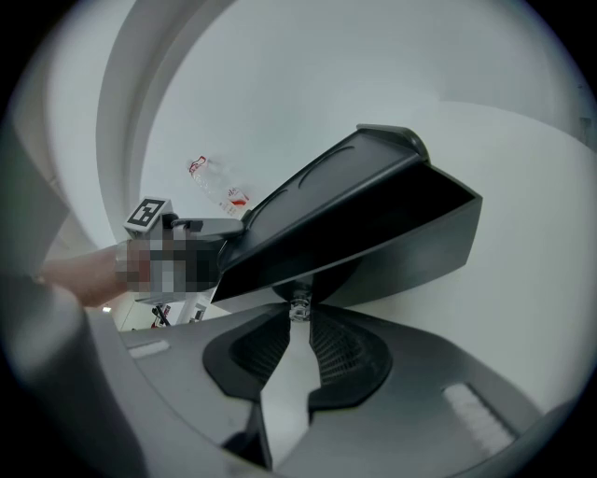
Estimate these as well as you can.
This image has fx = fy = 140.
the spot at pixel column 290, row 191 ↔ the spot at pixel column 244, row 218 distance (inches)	4.5
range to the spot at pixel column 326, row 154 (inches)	7.1
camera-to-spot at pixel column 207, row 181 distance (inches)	15.4
